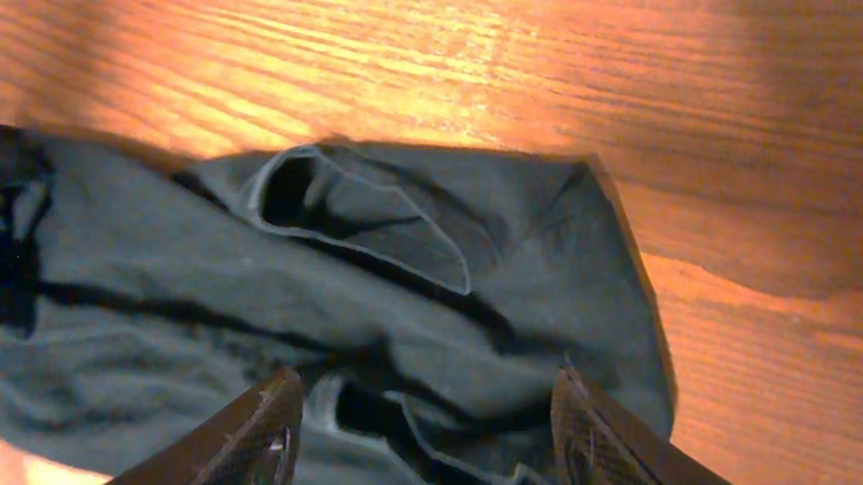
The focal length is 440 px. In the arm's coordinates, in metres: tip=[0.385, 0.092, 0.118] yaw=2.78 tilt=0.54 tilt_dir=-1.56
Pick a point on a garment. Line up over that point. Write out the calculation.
Garment: at (409, 270)
Going straight down, the gripper lands at: (479, 332)
Gap right in the picture ~ -0.033 m
Gap up in the picture ~ 0.028 m
Picture right, in the arm's axes = (cos(yaw), sin(yaw)) = (cos(2.78), sin(2.78)) = (-0.935, 0.354)
Picture up, in the arm's axes = (-sin(yaw), cos(yaw)) = (-0.354, -0.935)
Move = gap right * picture right + gap up * picture up = -0.033 * (-0.935, 0.354) + 0.028 * (-0.354, -0.935) = (0.021, -0.038) m
Target = tip + move = (0.385, 0.092) + (0.021, -0.038) = (0.406, 0.054) m
Distance to move = sqrt(0.021**2 + (-0.038)**2) = 0.043 m
Lined up to begin with (within 0.02 m)? 0.043 >= 0.02, so no
